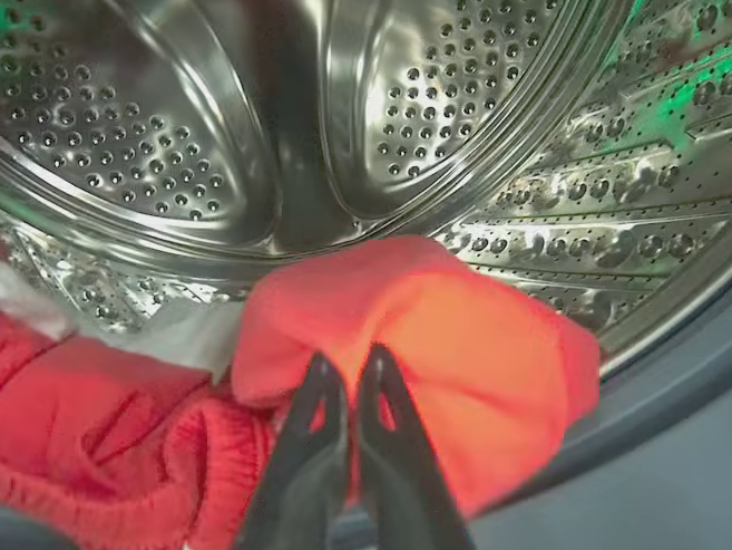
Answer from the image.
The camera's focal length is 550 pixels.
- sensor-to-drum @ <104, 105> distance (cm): 34.6
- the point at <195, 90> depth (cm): 35.5
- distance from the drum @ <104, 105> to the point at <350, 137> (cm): 16.1
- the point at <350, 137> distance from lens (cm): 38.0
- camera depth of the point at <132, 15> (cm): 33.1
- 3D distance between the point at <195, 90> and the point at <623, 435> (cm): 32.0
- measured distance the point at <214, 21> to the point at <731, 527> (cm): 35.4
